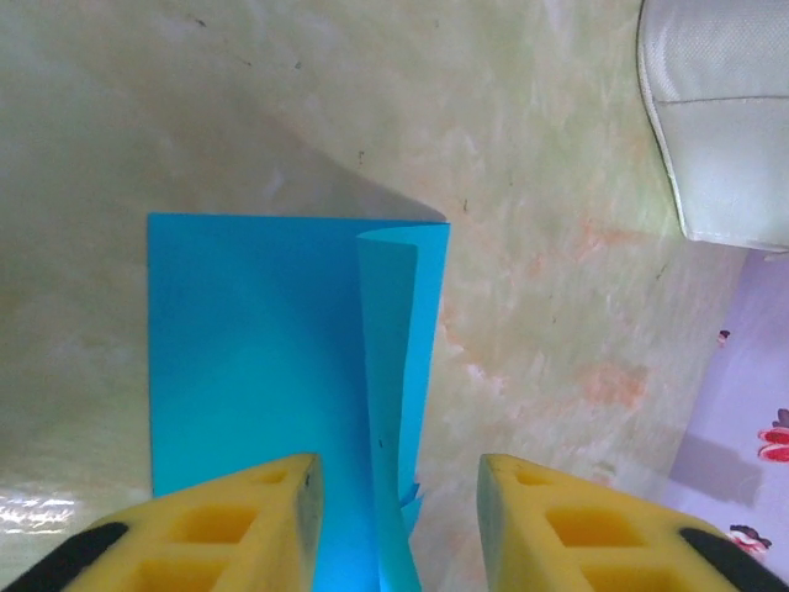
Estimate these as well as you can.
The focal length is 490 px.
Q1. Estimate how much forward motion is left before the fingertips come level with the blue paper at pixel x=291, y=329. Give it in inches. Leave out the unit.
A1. 1.4

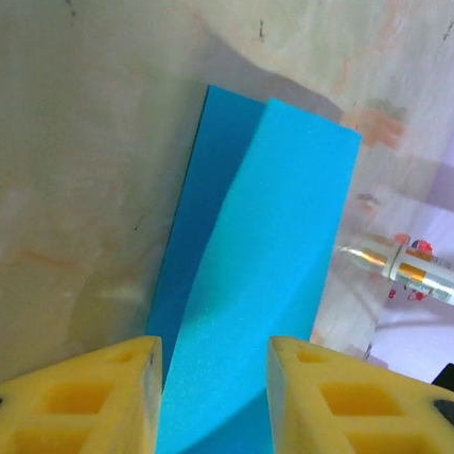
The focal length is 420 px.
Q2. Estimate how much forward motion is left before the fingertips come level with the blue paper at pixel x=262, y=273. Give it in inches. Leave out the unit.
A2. 0.8

